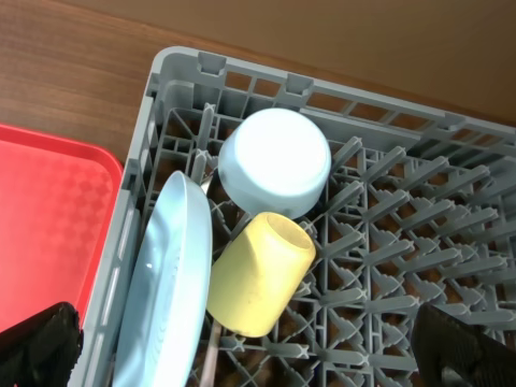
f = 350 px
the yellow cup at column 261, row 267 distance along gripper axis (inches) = 6
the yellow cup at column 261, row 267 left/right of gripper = right
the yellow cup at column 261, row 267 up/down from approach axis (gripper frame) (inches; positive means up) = -4
